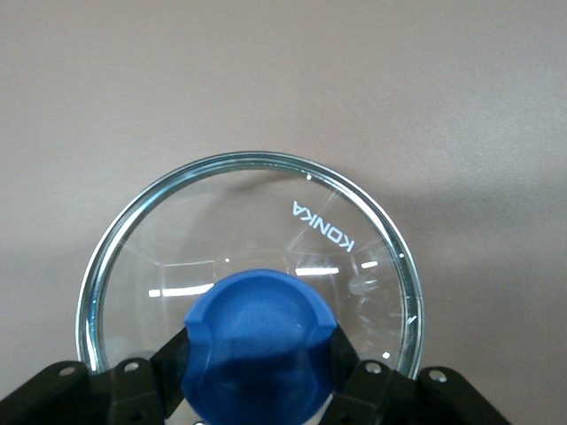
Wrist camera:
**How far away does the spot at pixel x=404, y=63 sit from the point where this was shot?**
Somewhere near 23.2 centimeters.

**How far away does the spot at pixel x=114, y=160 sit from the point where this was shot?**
Somewhere near 24.2 centimeters.

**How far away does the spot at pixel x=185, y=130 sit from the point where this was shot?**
Somewhere near 23.9 centimeters.

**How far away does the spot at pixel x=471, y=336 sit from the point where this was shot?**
Somewhere near 23.5 centimeters.

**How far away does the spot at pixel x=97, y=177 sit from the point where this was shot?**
Somewhere near 24.3 centimeters.

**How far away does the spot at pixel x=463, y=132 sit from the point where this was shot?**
Somewhere near 23.1 centimeters.

